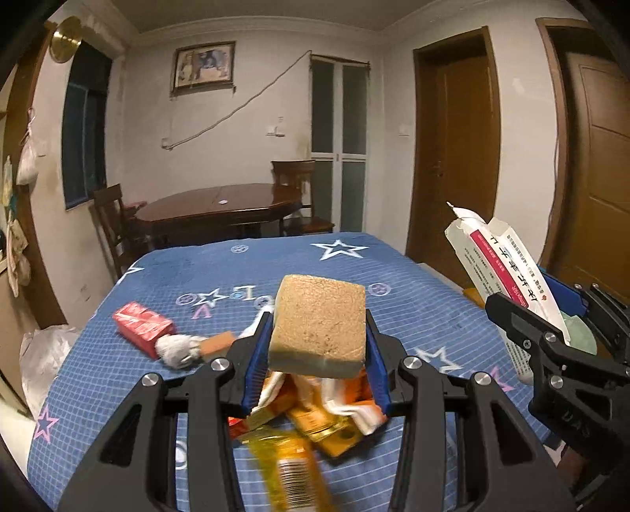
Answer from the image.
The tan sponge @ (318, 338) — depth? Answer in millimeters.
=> 94 mm
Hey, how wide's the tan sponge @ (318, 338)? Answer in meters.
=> 0.038 m
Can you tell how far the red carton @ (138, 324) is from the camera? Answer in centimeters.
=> 28.1 cm
